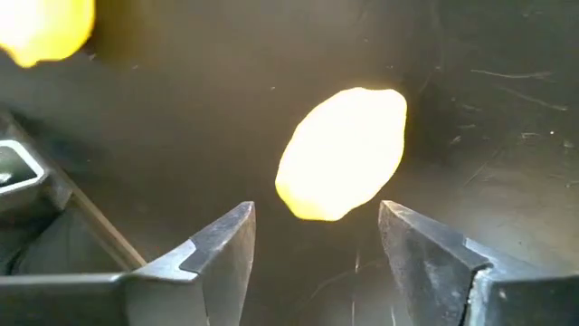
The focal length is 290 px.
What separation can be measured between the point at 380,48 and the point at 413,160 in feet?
0.195

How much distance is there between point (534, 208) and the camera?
0.458 ft

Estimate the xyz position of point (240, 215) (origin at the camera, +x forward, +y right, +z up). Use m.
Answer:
(0.090, -0.016, -0.016)

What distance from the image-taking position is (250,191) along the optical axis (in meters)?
0.192

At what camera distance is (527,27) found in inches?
4.83

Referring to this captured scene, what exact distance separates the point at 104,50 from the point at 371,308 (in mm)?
250

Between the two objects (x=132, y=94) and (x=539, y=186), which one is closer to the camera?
(x=539, y=186)

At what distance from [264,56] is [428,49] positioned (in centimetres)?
8.5

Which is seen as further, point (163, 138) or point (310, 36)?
point (163, 138)

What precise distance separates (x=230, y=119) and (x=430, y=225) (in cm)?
13.6

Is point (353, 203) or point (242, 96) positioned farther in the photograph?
point (242, 96)

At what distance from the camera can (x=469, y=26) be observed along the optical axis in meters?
0.129

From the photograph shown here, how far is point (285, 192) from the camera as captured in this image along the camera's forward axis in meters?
0.146

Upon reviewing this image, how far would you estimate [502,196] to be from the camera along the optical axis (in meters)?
0.143

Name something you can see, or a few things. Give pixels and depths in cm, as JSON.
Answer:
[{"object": "yellow lemon", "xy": [341, 155], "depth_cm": 13.0}]

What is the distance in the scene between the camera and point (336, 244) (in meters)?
0.181

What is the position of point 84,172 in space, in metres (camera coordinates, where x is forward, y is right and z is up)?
(0.244, -0.176, -0.007)

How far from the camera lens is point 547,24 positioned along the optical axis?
120 mm
